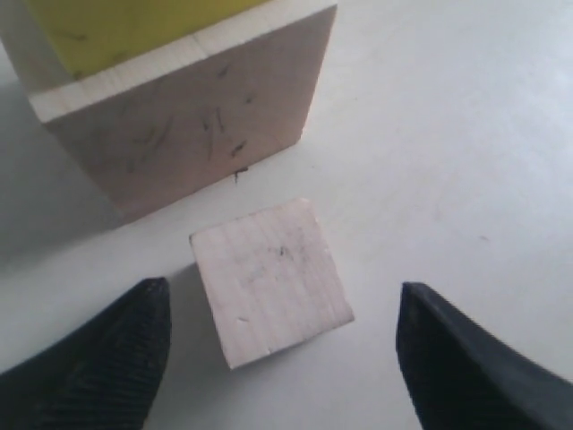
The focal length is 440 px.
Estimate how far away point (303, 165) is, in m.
0.18
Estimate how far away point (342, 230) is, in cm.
17.6
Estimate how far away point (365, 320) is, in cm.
16.5
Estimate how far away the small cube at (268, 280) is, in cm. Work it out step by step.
Physical size ≈ 3.9 cm
Edges: (245, 217), (293, 345)
Size in the image = √((293 - 245)² + (345 - 217)²) = 137 px
Distance from the camera = focal length × physical size / size in the image = 440 × 3.9 / 137 = 12.5 cm
